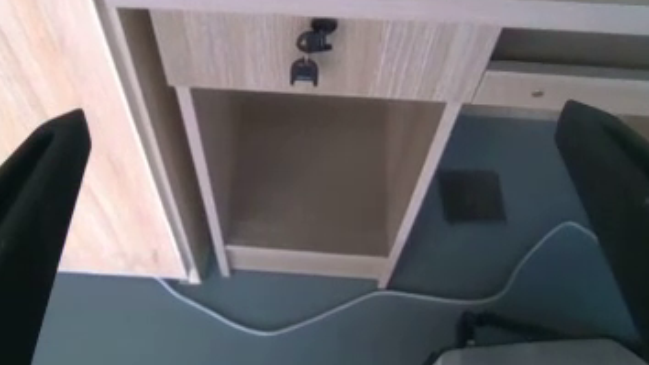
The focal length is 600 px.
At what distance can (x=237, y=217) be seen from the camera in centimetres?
102.8

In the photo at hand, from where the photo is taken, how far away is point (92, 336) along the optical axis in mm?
1023

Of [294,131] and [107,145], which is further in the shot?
[294,131]

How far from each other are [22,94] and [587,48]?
1.803ft

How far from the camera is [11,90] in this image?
57.5cm

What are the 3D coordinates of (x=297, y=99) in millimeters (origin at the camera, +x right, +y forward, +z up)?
(-53, 1150, 157)

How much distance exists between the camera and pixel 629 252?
0.116 metres

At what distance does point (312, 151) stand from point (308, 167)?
3.6cm

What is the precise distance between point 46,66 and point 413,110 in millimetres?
482

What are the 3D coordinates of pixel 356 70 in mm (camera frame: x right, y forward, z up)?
(29, 562, 104)

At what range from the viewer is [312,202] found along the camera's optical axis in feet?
3.459

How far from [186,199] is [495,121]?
743 millimetres

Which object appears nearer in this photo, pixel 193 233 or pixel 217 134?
pixel 217 134

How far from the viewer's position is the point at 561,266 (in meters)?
1.161

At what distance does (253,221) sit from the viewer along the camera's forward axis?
1027 mm

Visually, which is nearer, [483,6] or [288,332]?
[483,6]

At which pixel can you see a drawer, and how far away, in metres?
[325, 61], 0.549 metres

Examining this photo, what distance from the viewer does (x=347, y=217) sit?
41.25 inches
